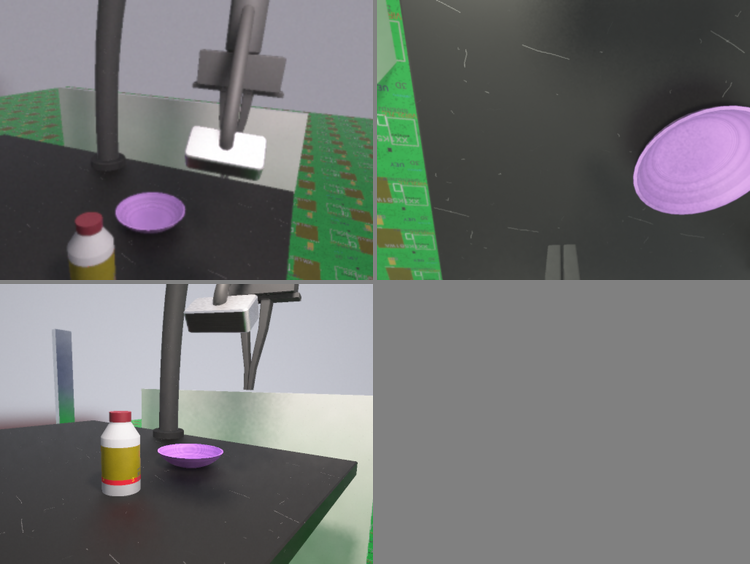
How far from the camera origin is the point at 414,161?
1075 mm

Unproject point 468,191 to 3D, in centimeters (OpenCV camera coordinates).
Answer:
(-9.2, 5.0, 29.3)

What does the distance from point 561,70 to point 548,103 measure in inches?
1.17

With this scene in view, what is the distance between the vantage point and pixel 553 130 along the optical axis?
0.256 meters

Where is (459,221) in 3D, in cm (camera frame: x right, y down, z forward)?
(-10.9, 8.5, 31.8)

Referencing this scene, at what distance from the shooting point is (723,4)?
7.99 inches

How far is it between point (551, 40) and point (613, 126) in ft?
0.297

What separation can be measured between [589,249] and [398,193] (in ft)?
3.420

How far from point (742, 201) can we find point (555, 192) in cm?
20.9

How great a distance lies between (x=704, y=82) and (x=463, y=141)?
20.2cm

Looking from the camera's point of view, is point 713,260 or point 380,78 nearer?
point 713,260

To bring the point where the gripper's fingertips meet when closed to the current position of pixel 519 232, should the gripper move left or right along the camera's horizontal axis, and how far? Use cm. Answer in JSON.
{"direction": "left", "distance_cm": 4.9}

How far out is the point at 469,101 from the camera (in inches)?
9.19

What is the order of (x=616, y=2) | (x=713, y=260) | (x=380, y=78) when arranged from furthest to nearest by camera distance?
(x=380, y=78) → (x=713, y=260) → (x=616, y=2)

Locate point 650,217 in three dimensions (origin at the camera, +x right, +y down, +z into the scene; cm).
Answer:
(9.8, 8.7, 33.9)

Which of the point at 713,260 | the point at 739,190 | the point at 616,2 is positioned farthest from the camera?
the point at 713,260

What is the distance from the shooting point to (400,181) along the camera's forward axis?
1126 mm

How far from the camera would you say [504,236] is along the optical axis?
13.40 inches

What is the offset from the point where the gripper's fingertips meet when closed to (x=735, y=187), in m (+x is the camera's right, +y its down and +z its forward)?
(0.164, 0.001, 0.172)

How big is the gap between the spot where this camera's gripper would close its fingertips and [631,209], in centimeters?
22.8

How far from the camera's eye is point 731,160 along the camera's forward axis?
0.284 meters

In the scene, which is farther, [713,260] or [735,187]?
[713,260]

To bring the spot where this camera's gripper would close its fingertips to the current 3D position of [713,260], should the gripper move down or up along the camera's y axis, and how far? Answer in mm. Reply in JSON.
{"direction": "down", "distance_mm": 119}

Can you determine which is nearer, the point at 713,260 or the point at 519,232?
the point at 519,232

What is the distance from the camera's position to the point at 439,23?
19.7cm

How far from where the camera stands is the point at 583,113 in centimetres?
24.8

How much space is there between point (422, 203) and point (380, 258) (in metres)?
0.471
